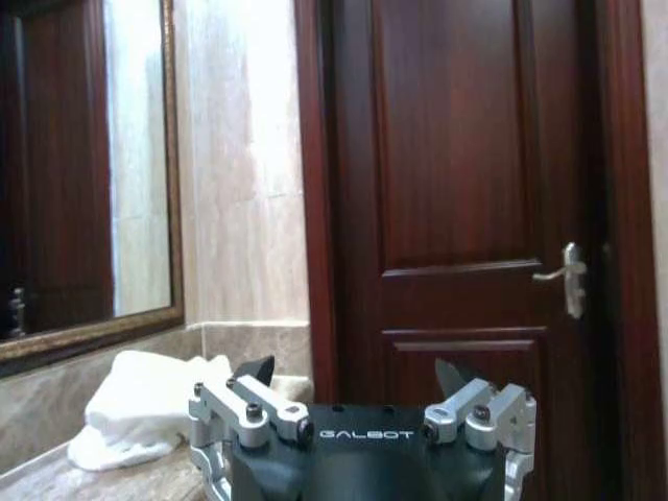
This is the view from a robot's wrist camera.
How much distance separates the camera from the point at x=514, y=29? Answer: 35.3 in.
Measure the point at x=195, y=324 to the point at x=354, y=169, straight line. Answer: 23.0 in.
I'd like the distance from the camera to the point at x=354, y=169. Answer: 39.8 in.
